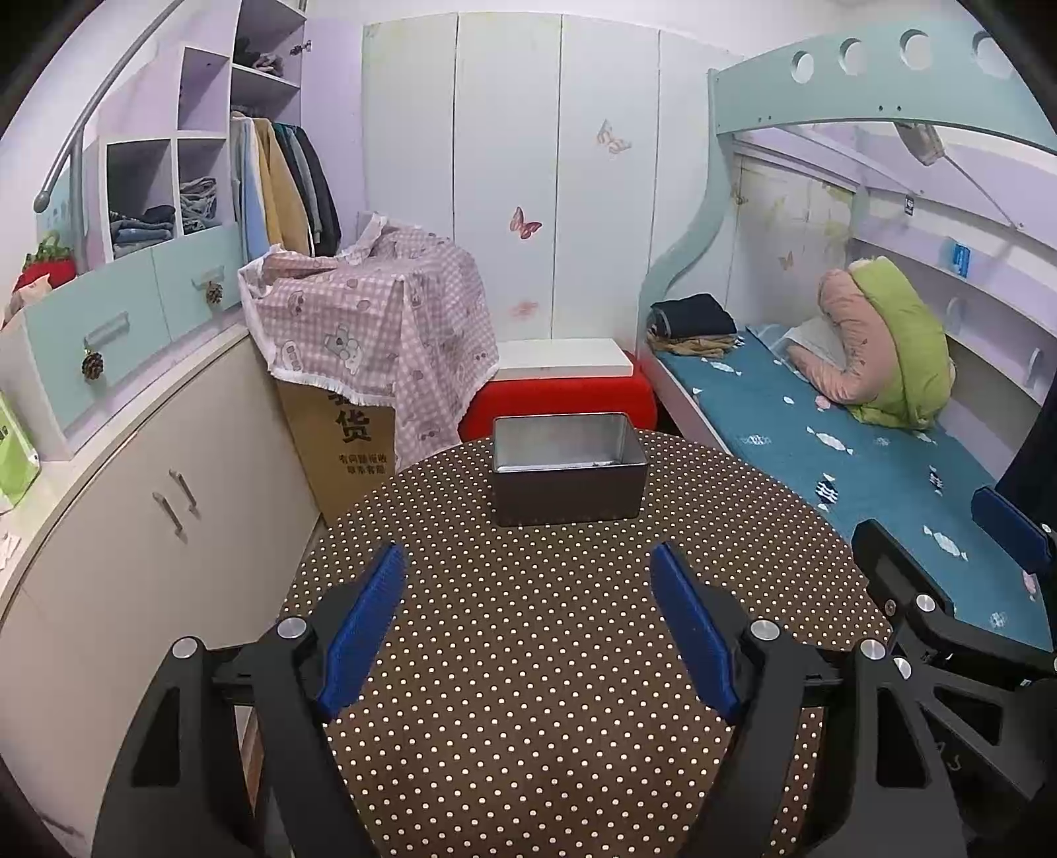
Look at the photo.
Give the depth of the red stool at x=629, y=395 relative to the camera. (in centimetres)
About 151.5 centimetres.
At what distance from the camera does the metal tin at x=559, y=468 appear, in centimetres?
About 36.1 centimetres.
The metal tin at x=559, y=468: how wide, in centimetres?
About 14.2 centimetres.
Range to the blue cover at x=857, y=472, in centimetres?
About 88.6 centimetres.
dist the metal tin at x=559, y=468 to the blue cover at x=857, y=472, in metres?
About 1.043 metres.
